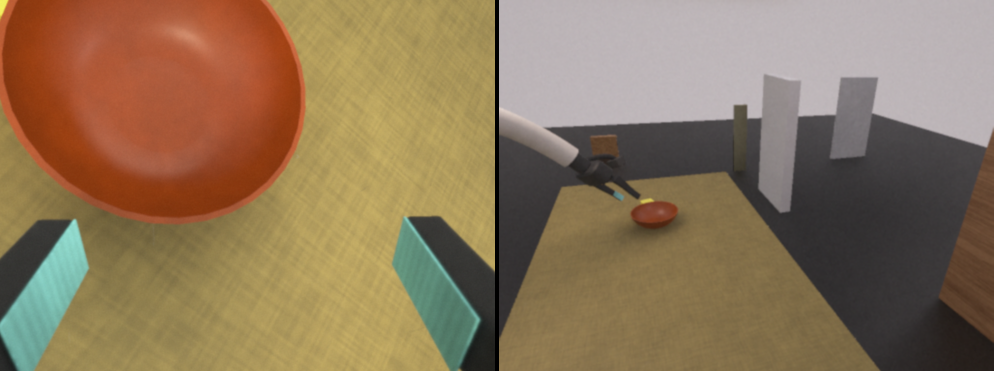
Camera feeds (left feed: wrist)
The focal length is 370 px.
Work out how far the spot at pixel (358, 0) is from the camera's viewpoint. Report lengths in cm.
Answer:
~29.9 cm
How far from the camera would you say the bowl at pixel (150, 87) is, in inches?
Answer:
~8.6 in
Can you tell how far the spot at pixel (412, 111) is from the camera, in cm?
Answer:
~30.0 cm
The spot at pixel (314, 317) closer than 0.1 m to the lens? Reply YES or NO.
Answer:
NO
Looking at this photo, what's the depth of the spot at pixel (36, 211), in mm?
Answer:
~189 mm
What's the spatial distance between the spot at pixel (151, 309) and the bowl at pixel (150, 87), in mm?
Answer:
~128 mm
